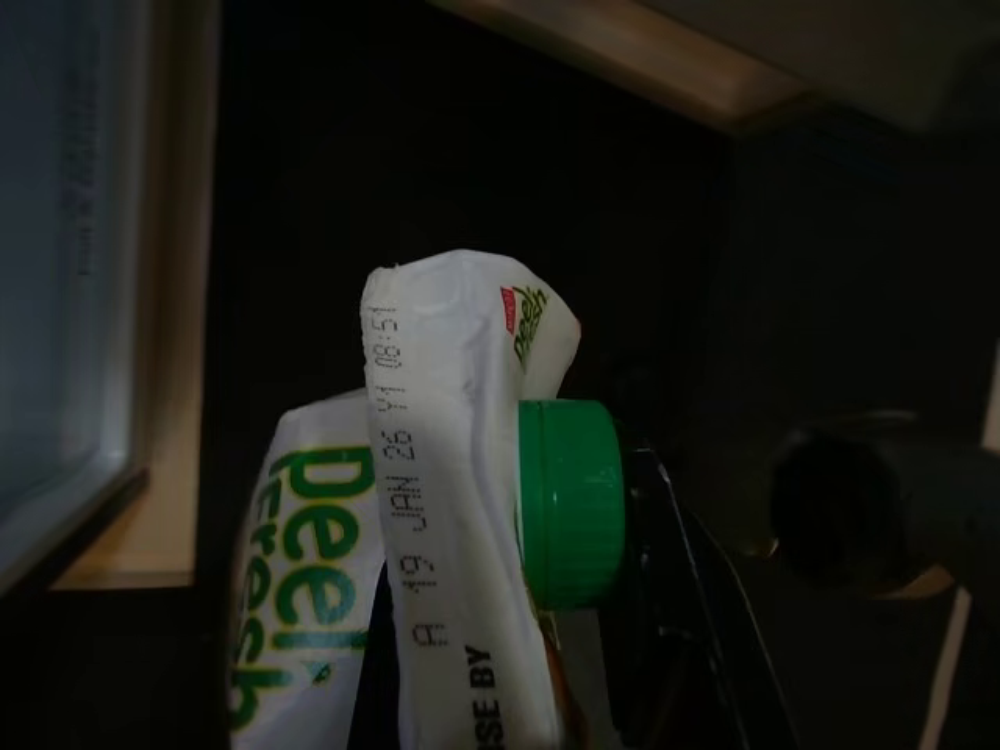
| the green screw cap breadth | 1.2 cm |
| physical length of the green screw cap | 2.5 cm |
| camera depth of the white juice carton | 6.8 cm |
